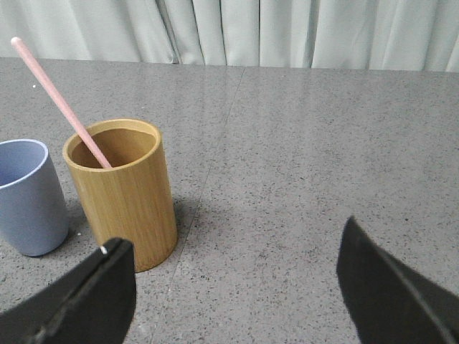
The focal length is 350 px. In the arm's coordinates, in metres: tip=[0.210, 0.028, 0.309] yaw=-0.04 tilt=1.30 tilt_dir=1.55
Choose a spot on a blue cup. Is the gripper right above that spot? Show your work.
Blue cup: pixel (26, 197)
Where the gripper would land: below the picture
Error right in the picture ≈ -0.192 m
Error up in the picture ≈ 0.162 m
Picture right, in the arm's axes = (cos(yaw), sin(yaw)) = (cos(-0.04), sin(-0.04)) = (0.999, -0.040)
Picture up, in the arm's axes = (-sin(yaw), cos(yaw)) = (0.040, 0.999)
Move = error right * picture right + error up * picture up = -0.192 * (0.999, -0.040) + 0.162 * (0.040, 0.999) = (-0.185, 0.170) m
New position = tip + move = (0.210, 0.028) + (-0.185, 0.170) = (0.025, 0.198) m
Length of the move = sqrt((-0.185)^2 + 0.170^2) = 0.251 m
Lined up (within 0.02 m)? 0.251 >= 0.02, so no
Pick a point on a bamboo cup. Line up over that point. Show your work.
Bamboo cup: pixel (126, 190)
Where the gripper would land: below the picture
Error right in the picture ≈ -0.095 m
Error up in the picture ≈ 0.149 m
Picture right, in the arm's axes = (cos(yaw), sin(yaw)) = (cos(-0.04), sin(-0.04)) = (0.999, -0.040)
Picture up, in the arm's axes = (-sin(yaw), cos(yaw)) = (0.040, 0.999)
Move = error right * picture right + error up * picture up = -0.095 * (0.999, -0.040) + 0.149 * (0.040, 0.999) = (-0.089, 0.153) m
New position = tip + move = (0.210, 0.028) + (-0.089, 0.153) = (0.121, 0.181) m
Length of the move = sqrt((-0.089)^2 + 0.153^2) = 0.177 m
Lined up before the move (within 0.02 m)? 0.177 >= 0.02, so no
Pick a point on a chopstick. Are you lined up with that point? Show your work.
Chopstick: pixel (61, 102)
Where the gripper would land: below the picture
Error right in the picture ≈ -0.147 m
Error up in the picture ≈ 0.198 m
Picture right, in the arm's axes = (cos(yaw), sin(yaw)) = (cos(-0.04), sin(-0.04)) = (0.999, -0.040)
Picture up, in the arm's axes = (-sin(yaw), cos(yaw)) = (0.040, 0.999)
Move = error right * picture right + error up * picture up = -0.147 * (0.999, -0.040) + 0.198 * (0.040, 0.999) = (-0.139, 0.204) m
New position = tip + move = (0.210, 0.028) + (-0.139, 0.204) = (0.071, 0.232) m
Length of the move = sqrt((-0.139)^2 + 0.204^2) = 0.247 m
Lined up (within 0.02 m)? 0.247 >= 0.02, so no
